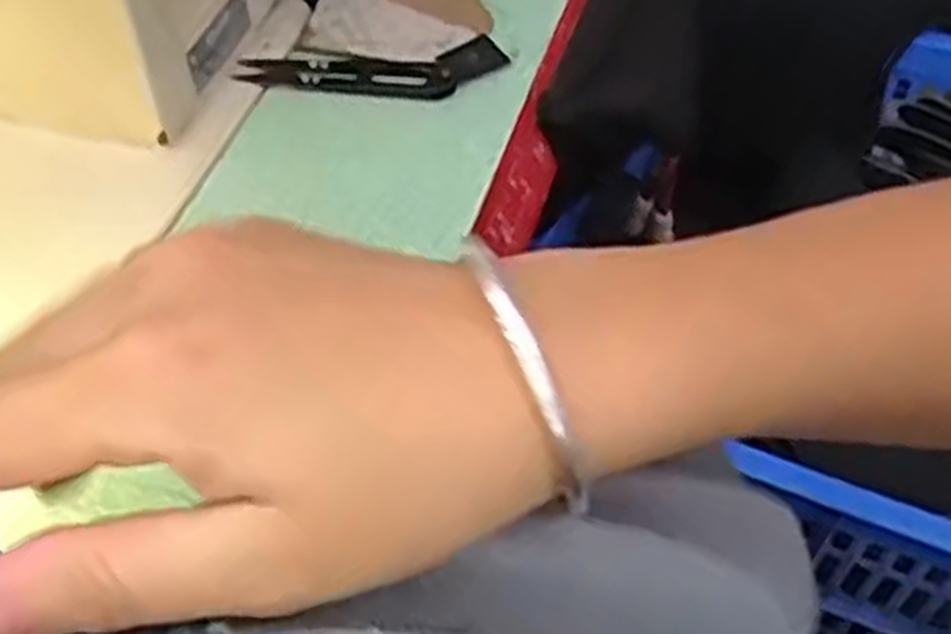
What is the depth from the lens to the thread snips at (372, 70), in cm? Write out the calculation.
Edges: (234, 78), (509, 59)
Physical size parallel to the image plane: about 12.4 cm
Apparent size = sqrt((509 - 234)^2 + (78 - 59)^2) = 276 px
Focal length: about 1050 px
Distance from the camera = focal length * physical size / apparent size = 1050 * 12.4 / 276 = 47.2 cm
